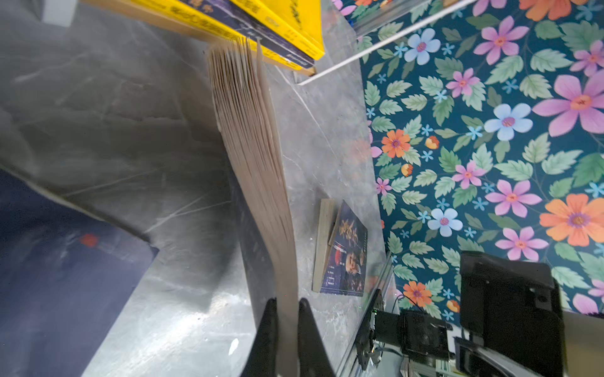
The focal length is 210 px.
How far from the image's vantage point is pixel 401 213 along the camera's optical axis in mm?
740

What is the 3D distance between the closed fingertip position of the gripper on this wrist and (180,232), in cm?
12.1

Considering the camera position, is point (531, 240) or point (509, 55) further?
point (531, 240)

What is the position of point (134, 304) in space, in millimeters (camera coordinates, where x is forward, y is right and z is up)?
(146, -108, -74)

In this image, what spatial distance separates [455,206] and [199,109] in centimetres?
76.0

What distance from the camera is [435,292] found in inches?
28.38

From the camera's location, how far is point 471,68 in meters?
0.57

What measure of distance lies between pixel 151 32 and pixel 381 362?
752mm

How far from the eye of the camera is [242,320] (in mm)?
217

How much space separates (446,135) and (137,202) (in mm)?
772

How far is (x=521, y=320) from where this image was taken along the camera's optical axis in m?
0.19

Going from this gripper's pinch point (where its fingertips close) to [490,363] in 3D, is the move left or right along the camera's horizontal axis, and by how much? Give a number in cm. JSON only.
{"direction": "right", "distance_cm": 15.2}

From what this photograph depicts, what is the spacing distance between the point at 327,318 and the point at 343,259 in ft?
0.32

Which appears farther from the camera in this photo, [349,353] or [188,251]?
[349,353]

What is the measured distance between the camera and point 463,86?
592mm

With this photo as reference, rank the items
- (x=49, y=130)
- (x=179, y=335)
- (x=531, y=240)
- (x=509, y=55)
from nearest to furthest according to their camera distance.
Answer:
(x=49, y=130)
(x=179, y=335)
(x=509, y=55)
(x=531, y=240)

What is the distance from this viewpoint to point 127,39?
0.517 ft

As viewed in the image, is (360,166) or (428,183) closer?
(360,166)

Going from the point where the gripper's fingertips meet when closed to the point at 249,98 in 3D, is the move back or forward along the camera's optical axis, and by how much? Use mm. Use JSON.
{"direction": "forward", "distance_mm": 22}

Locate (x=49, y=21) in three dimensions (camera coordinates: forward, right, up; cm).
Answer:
(12.1, -13.8, 9.2)

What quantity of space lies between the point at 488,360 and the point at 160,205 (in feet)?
0.89

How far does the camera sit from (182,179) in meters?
0.18

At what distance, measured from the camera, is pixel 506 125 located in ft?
1.82

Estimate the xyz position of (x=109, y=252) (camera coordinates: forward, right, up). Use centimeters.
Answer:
(12.7, -10.9, -3.4)

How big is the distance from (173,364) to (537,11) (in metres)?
0.91

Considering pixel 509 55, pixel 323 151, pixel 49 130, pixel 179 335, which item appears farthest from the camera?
pixel 509 55

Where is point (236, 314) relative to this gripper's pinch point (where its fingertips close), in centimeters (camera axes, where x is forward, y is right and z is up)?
(11.8, -5.2, -6.5)
